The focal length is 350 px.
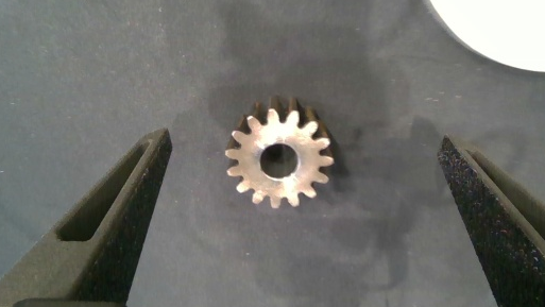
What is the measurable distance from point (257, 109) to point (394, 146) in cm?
6.7

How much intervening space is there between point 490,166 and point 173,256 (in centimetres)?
15.3

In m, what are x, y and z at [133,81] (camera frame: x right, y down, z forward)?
(-0.061, -0.032, 0.151)

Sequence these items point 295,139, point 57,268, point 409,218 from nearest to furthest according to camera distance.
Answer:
point 57,268, point 295,139, point 409,218

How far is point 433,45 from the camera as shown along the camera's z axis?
14.4 centimetres

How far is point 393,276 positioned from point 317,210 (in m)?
0.061

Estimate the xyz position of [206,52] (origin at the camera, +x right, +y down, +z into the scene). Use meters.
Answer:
(-0.028, -0.043, 0.146)

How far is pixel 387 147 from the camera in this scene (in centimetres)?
16.1

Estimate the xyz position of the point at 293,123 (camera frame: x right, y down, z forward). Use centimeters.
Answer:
(0.8, -1.1, 13.1)

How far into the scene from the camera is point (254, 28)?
14.3 centimetres

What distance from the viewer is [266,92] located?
6.00 inches

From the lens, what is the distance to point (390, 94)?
152mm

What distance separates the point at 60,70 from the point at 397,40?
0.146m

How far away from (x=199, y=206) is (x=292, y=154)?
6.0 cm

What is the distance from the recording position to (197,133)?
159 millimetres

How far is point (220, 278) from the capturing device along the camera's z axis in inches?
7.48

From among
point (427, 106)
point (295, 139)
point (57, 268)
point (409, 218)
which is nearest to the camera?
point (57, 268)

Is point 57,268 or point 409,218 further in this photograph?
point 409,218

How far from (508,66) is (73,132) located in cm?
19.7

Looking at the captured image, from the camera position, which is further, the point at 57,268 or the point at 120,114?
the point at 120,114

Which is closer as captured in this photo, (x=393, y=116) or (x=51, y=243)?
(x=51, y=243)

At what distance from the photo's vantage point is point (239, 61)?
147mm

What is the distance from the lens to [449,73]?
14.9 centimetres
